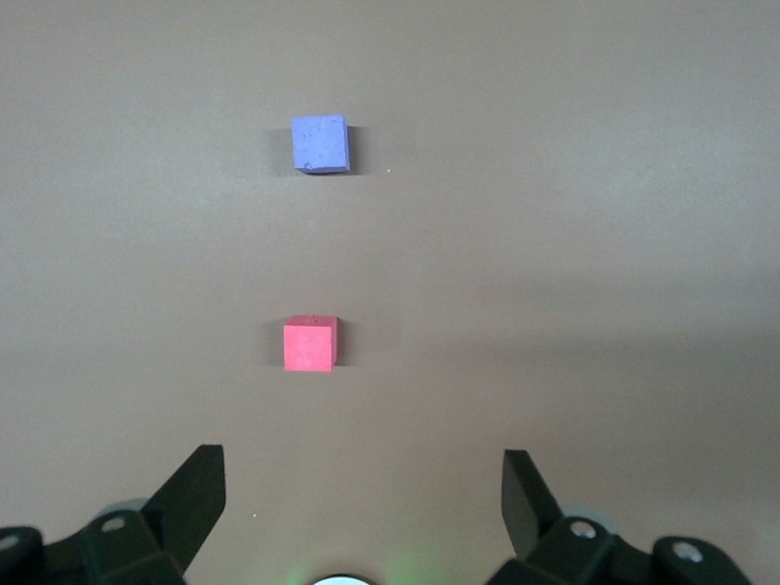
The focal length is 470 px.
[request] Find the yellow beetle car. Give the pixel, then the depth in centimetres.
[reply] No yellow beetle car in view, so I can't say.
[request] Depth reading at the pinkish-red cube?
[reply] Maybe 59.3 cm.
